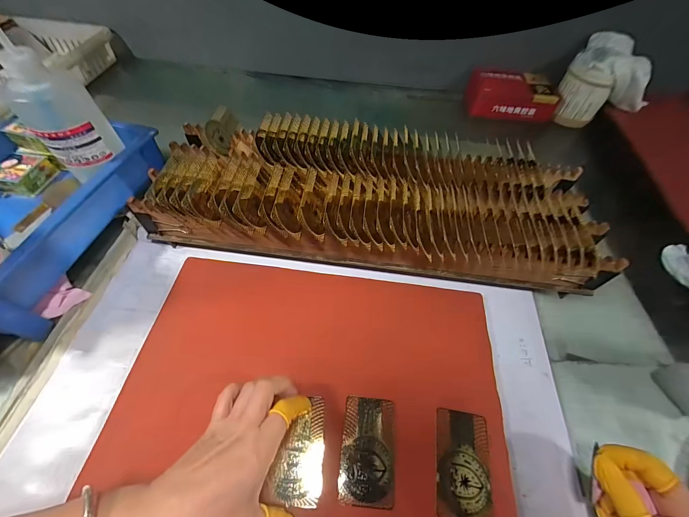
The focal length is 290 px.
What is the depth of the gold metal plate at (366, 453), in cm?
27.8
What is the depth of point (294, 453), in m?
0.27
